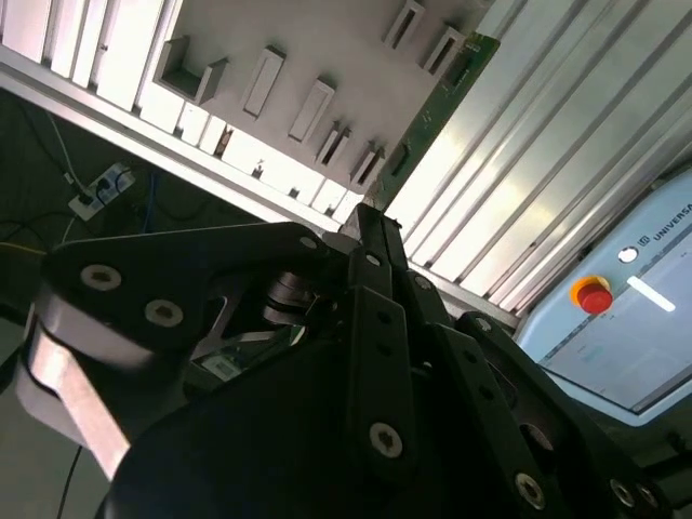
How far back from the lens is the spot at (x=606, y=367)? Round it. It's roughly 19 inches from the lens.
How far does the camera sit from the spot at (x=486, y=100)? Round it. 14 inches from the camera.
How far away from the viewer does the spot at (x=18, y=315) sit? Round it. Roughly 62 inches.
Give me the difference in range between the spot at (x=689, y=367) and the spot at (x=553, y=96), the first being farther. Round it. It's 5 inches farther away.
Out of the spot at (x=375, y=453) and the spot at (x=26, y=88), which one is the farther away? Looks like the spot at (x=26, y=88).
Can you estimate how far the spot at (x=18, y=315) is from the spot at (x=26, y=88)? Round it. Straight line: 62 inches.
